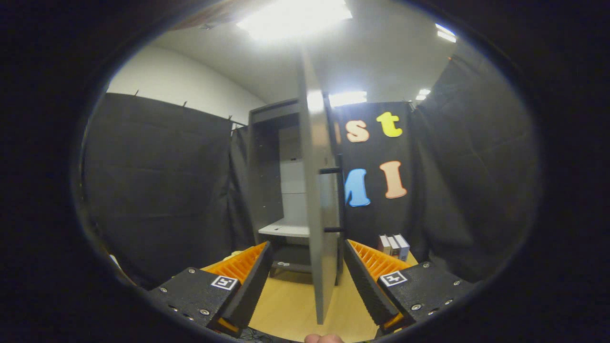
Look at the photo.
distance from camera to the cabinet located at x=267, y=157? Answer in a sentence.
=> From the lens, the cabinet located at x=267, y=157 is about 774 millimeters away.
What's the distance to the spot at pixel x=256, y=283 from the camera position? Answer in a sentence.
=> The camera's distance to the spot at pixel x=256, y=283 comes out to 82 millimeters.
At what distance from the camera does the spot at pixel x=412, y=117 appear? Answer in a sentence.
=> The z-distance from the camera to the spot at pixel x=412, y=117 is 1031 millimeters.
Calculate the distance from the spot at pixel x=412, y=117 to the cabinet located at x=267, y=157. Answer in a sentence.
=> distance from the spot at pixel x=412, y=117 to the cabinet located at x=267, y=157 is roughly 1233 millimeters
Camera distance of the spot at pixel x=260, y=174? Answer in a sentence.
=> From the viewpoint of this photo, the spot at pixel x=260, y=174 is 713 millimeters away.
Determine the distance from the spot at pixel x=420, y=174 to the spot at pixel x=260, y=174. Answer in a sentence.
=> The direct distance between the spot at pixel x=420, y=174 and the spot at pixel x=260, y=174 works out to 1063 millimeters.
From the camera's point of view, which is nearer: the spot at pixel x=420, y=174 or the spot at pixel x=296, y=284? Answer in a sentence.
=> Of the two, the spot at pixel x=420, y=174 and the spot at pixel x=296, y=284, the one nearest the camera is the spot at pixel x=296, y=284.
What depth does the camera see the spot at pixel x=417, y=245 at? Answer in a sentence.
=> From the viewpoint of this photo, the spot at pixel x=417, y=245 is 828 millimeters away.
